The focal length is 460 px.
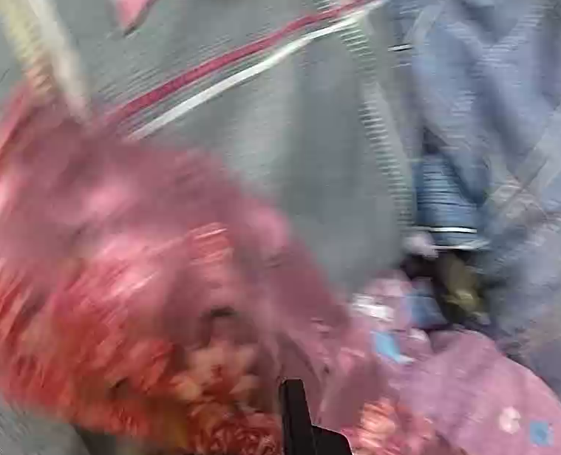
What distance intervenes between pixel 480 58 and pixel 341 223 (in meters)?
0.195

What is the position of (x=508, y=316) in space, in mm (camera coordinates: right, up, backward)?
(199, -73, -356)

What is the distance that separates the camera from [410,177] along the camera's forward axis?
36.3cm

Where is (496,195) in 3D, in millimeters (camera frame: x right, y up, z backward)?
(180, 30, -351)

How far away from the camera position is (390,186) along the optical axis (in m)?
0.358

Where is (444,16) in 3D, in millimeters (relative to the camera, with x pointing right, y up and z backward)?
(143, 185, -348)

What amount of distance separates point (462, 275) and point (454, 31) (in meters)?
0.211

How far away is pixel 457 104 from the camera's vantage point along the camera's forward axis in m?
0.359

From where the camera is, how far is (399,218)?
359 millimetres

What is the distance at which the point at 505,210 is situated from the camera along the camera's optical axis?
350 millimetres

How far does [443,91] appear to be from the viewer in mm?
363

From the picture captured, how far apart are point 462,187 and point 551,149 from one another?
8.8 cm

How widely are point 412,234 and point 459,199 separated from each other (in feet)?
0.165

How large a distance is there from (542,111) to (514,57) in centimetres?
5.1

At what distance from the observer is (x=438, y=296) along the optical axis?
0.370m

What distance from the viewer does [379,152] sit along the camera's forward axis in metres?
0.358

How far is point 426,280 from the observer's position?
370mm

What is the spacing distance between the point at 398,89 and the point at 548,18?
156 mm
